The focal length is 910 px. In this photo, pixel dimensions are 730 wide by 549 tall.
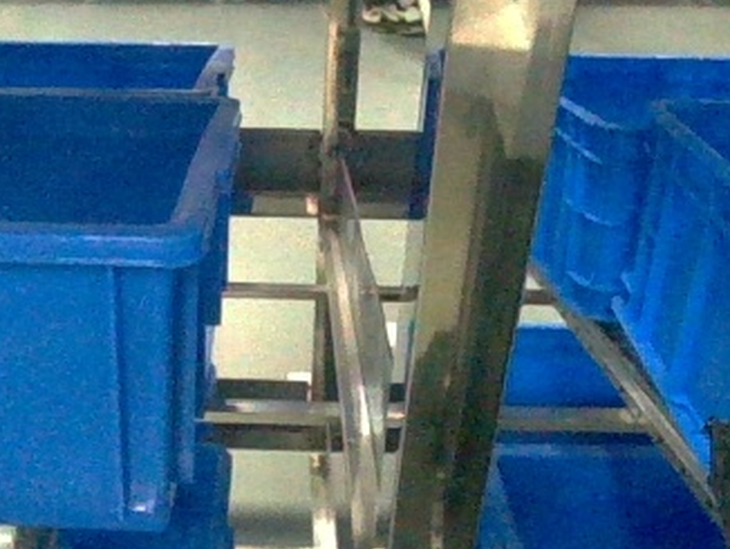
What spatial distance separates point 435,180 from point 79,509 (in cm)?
28.0

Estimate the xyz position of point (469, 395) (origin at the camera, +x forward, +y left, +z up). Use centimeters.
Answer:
(35.1, -3.9, -4.6)

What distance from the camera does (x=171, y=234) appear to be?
0.399 meters

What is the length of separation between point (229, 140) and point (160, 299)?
19.1cm

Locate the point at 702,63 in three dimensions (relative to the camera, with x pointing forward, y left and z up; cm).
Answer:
(112.9, -40.7, 25.8)

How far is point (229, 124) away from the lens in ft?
2.042

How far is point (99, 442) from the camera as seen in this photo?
1.450 feet

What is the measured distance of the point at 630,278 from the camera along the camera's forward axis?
0.699 m

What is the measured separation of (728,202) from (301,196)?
636 mm

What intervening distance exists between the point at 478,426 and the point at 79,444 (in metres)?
0.204

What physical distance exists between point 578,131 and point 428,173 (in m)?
0.476

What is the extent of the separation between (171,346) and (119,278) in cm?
4.4

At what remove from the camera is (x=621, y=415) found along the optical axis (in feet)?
2.386

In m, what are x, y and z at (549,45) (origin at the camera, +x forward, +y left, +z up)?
(0.275, -0.055, 0.069)

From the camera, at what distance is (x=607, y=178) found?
71.6cm

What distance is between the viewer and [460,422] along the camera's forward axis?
35.8 centimetres

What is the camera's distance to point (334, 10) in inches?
39.74

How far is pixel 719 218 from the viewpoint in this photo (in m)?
0.539
